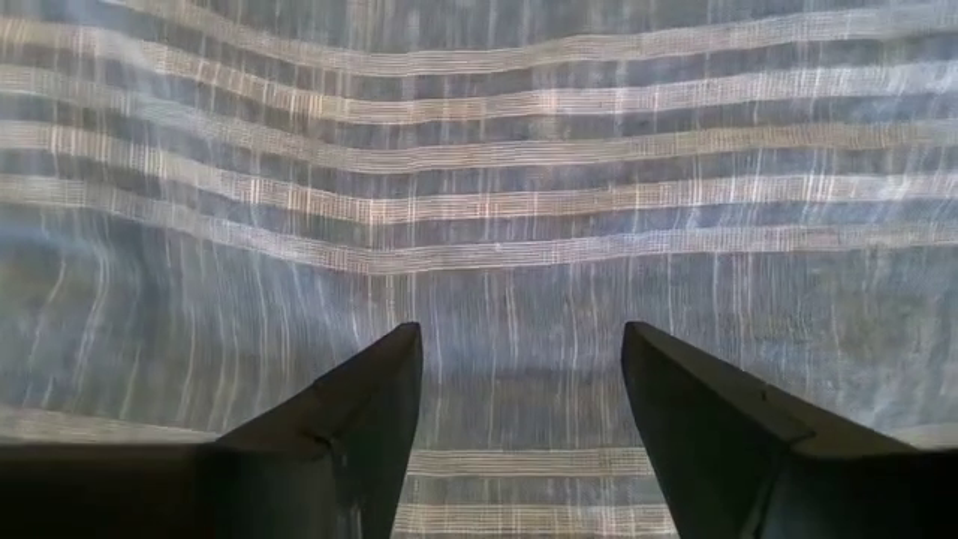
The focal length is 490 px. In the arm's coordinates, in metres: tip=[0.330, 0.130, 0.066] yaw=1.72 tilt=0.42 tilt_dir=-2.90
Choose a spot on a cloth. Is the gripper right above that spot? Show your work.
Cloth: pixel (520, 172)
Going straight down, the gripper lands at: (518, 335)
Gap right in the image ≈ 0.000 m
Gap up in the image ≈ 0.055 m
Image right, in the arm's axes = (cos(yaw), sin(yaw)) = (cos(1.72), sin(1.72)) = (-0.149, 0.989)
Image up, in the arm's axes = (-sin(yaw), cos(yaw)) = (-0.989, -0.149)
Move = gap right × image right + gap up × image up = 0.000 × (-0.149, 0.989) + 0.055 × (-0.989, -0.149) = (-0.054, -0.008) m
New position = tip + move = (0.330, 0.130) + (-0.054, -0.008) = (0.276, 0.122) m
Distance to move = √((-0.054)² + (-0.008)²) = 0.055 m
Lined up (within 0.02 m)? 0.055 ≥ 0.02, so no
